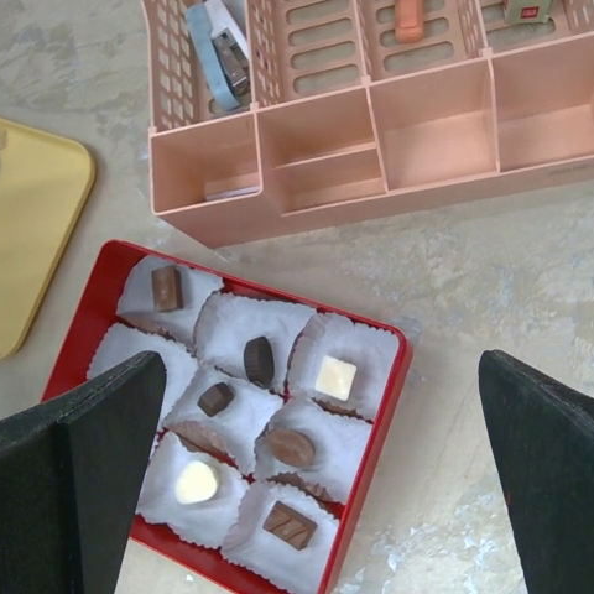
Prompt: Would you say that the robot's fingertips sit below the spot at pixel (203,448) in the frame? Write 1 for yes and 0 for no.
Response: 0

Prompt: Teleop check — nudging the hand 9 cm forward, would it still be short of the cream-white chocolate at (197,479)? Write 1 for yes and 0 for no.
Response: 0

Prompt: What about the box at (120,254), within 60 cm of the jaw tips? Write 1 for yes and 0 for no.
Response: 1

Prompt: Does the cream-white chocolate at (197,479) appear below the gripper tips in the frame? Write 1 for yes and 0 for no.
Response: 1

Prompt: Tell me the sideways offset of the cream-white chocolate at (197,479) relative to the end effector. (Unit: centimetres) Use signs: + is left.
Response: 9.6

